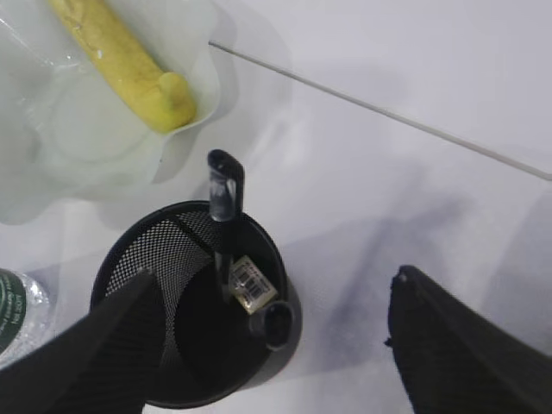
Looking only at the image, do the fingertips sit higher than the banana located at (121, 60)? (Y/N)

N

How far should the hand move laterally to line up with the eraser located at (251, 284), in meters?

Left: 0.012 meters

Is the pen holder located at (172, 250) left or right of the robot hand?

Left

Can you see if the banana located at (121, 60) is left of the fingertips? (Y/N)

Y

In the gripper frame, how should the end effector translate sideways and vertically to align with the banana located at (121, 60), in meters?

Left: 0.109 meters, then up: 0.030 meters

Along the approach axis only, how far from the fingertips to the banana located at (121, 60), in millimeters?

232 millimeters

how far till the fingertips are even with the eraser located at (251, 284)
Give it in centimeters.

11.4 centimeters

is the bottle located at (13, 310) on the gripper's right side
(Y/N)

N

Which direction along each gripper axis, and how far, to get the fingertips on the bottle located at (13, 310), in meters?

Left: 0.150 meters, then down: 0.094 meters, then forward: 0.102 meters

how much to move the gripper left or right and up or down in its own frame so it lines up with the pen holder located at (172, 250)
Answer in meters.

Left: 0.052 meters, then down: 0.050 meters

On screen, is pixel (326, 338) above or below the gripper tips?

Below

